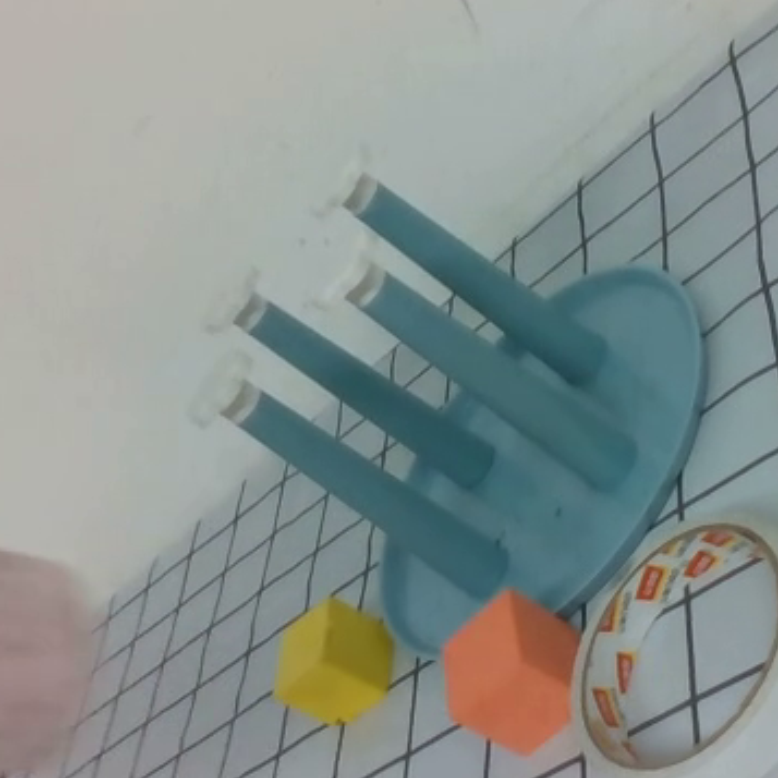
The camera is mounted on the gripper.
In camera coordinates, the yellow block at (336, 648) has a depth of four hundred ninety-four millimetres.
The yellow block at (336, 648) is roughly forty-seven millimetres across.
